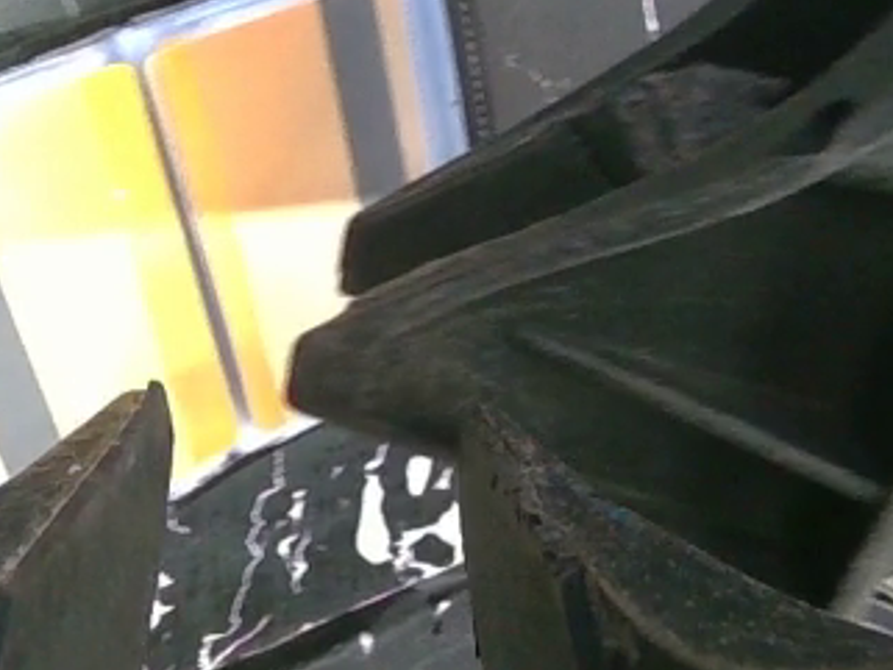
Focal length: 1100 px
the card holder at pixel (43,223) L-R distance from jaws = 4.9 cm to the left.
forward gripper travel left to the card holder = 5.4 cm.
